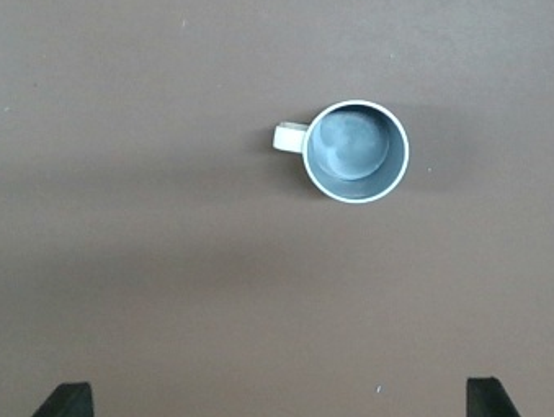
> Not the pixel distance, the real one: how far is the spot at pixel x=111, y=49 from the spot at pixel x=463, y=375 in cm? Reply in plain English.
Around 46 centimeters, point to point.
> How far from the camera would you say the spot at pixel x=82, y=31 is in cm? Reply in plain English.
Roughly 59 centimeters from the viewpoint.
> does the spot at pixel x=340, y=8 exceed 90 centimeters in distance from the camera
Yes or no?
no
> Find the distance between the spot at pixel x=463, y=375 and the camera. Give it in cm. Reply in plain English.
The spot at pixel x=463, y=375 sits about 62 centimeters away.
> The spot at pixel x=195, y=136 is less than 30 centimeters from camera, true? Yes or no?
no
